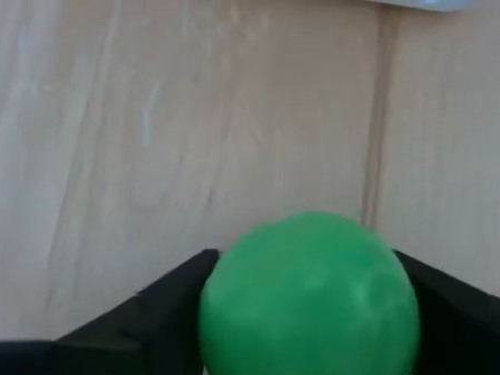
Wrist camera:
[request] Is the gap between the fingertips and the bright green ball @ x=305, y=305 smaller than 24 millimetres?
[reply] no
